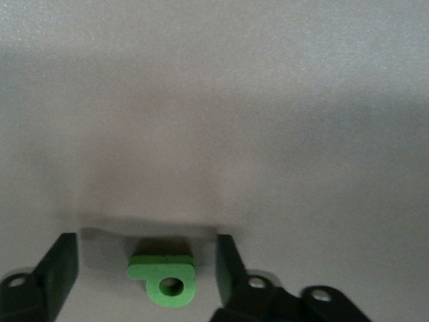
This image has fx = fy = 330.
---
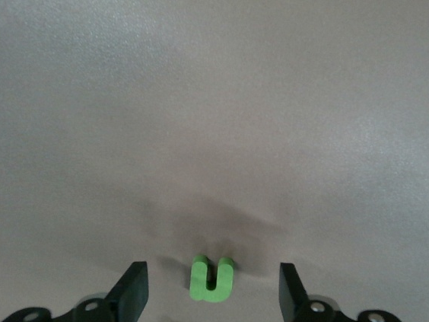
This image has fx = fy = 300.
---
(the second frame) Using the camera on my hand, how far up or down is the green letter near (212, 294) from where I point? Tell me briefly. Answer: It's 0.5 centimeters down.
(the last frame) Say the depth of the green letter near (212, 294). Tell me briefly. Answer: It's roughly 16.3 centimeters from the lens.
